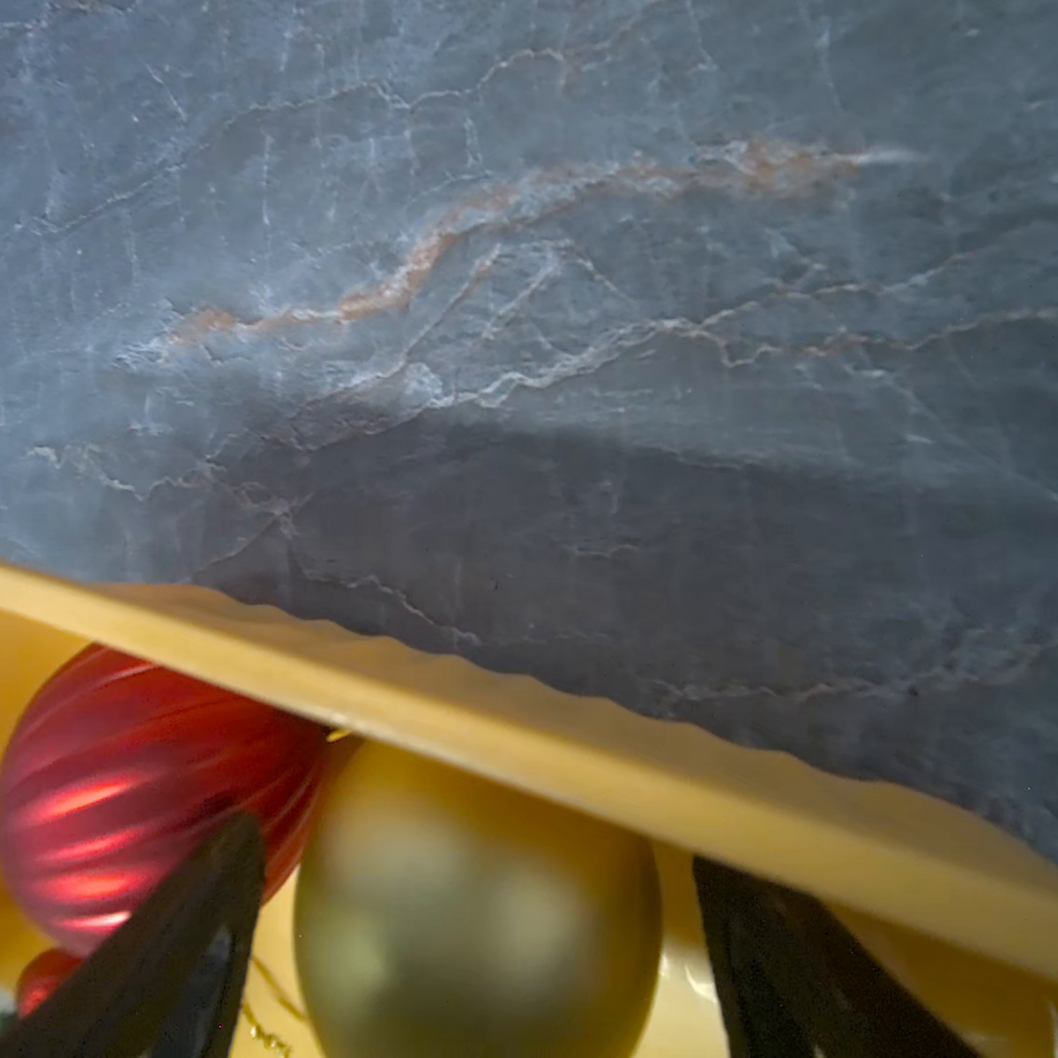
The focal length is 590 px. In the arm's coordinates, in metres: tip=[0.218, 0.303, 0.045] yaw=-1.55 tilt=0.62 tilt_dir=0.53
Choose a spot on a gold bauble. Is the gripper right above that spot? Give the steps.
Gold bauble: at (475, 918)
Where the gripper would land: (478, 852)
Offset right in the picture ≈ 0.004 m
Offset up in the picture ≈ -0.002 m
Picture right, in the arm's axes = (cos(yaw), sin(yaw)) = (cos(-1.55), sin(-1.55)) = (0.021, -1.000)
Picture up, in the arm's axes = (-sin(yaw), cos(yaw)) = (1.000, 0.021)
Move = offset right × picture right + offset up × picture up = 0.004 × (0.021, -1.000) + (-0.002) × (1.000, 0.021) = (-0.002, -0.004) m
Target = tip + move = (0.218, 0.303) + (-0.002, -0.004) = (0.216, 0.299) m
Length of the move = √((-0.002)² + (-0.004)²) = 0.004 m
Lined up (within 0.02 m)? 0.004 < 0.02, so yes
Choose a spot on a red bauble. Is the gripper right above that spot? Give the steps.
Red bauble: at (136, 788)
Where the gripper would land: (478, 852)
Offset right in the picture ≈ -0.049 m
Offset up in the picture ≈ 0.010 m
Picture right, in the arm's axes = (cos(yaw), sin(yaw)) = (cos(-1.55), sin(-1.55)) = (0.021, -1.000)
Picture up, in the arm's axes = (-sin(yaw), cos(yaw)) = (1.000, 0.021)
Move = offset right × picture right + offset up × picture up = -0.049 × (0.021, -1.000) + 0.010 × (1.000, 0.021) = (0.009, 0.049) m
Target = tip + move = (0.218, 0.303) + (0.009, 0.049) = (0.227, 0.352) m
Length of the move = √(0.009² + 0.049²) = 0.050 m
Lined up (within 0.02 m)? 0.050 ≥ 0.02, so no
